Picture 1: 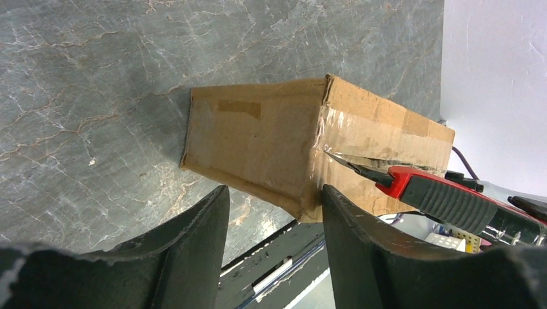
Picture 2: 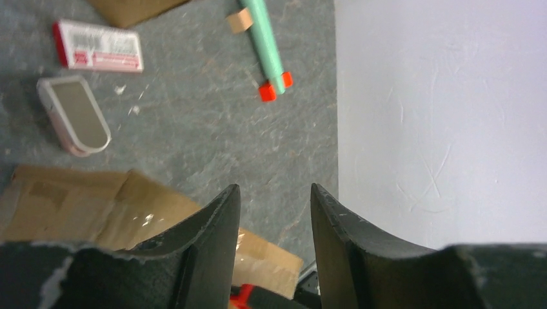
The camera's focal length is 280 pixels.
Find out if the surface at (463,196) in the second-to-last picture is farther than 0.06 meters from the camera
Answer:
Yes.
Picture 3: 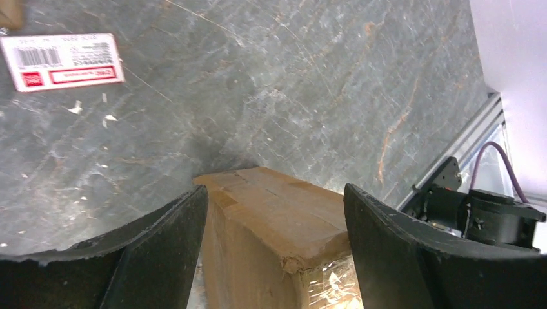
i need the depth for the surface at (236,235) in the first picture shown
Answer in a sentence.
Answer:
Seen from the camera, the surface at (236,235) in the first picture shown lies at a depth of 0.323 meters.
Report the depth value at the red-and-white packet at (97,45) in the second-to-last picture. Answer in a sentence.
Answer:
Looking through the camera, the red-and-white packet at (97,45) in the second-to-last picture is about 0.252 meters away.
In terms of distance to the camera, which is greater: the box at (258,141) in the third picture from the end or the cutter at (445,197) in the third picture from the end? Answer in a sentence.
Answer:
Ranking the box at (258,141) in the third picture from the end and the cutter at (445,197) in the third picture from the end by depth, the farther comes out as the box.
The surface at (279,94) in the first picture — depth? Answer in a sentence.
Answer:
The camera sees the surface at (279,94) in the first picture at a depth of 0.156 meters.
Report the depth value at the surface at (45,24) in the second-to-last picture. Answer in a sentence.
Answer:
The depth at the surface at (45,24) in the second-to-last picture is 0.233 meters.
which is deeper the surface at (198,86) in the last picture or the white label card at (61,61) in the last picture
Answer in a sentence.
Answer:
Of the surface at (198,86) in the last picture and the white label card at (61,61) in the last picture, the one with the larger depth is the surface at (198,86) in the last picture.
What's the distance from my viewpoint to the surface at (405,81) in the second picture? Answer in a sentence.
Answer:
The depth of the surface at (405,81) in the second picture is 0.713 meters.
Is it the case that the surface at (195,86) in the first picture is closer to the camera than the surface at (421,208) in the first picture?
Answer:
No.
